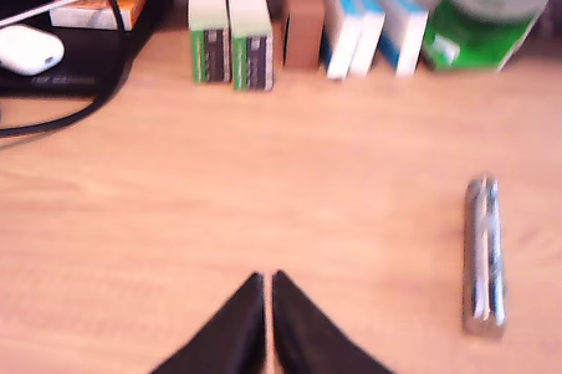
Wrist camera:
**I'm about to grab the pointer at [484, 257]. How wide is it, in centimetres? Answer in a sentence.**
Edge to edge, the pointer at [484, 257] spans 1.8 cm.

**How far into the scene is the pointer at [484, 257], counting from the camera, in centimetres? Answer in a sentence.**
The pointer at [484, 257] lies at roughly 27.5 cm from the camera.

